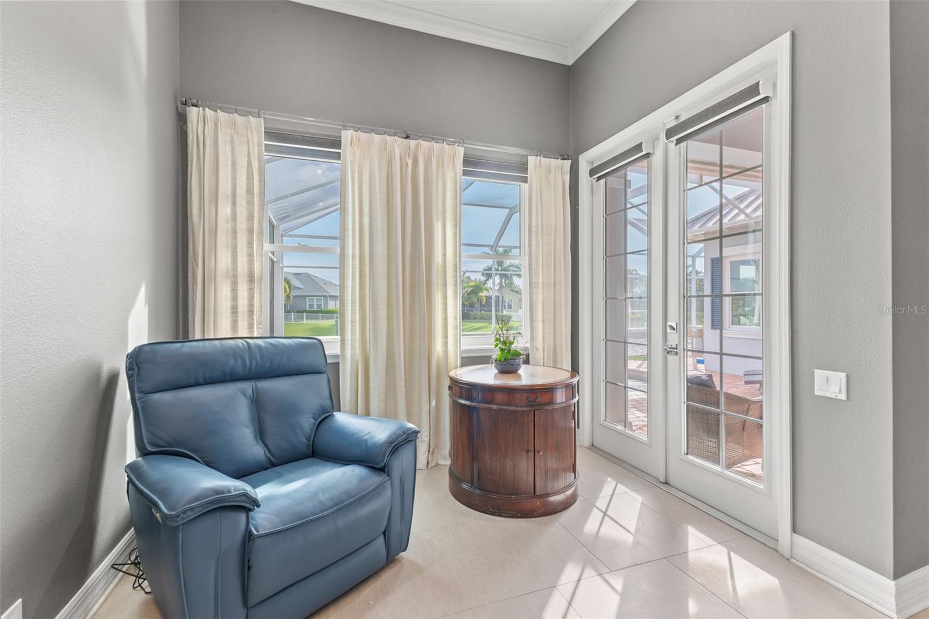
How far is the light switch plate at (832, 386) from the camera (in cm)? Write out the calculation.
Endpoints: (813, 385), (847, 385)
Real span: about 13.3 cm
Span in pixels = 847 - 813 = 34 px
Focal length: about 440 px
Distance = focal length * real span / span in pixels = 440 * 13.3 / 34 = 172.1 cm
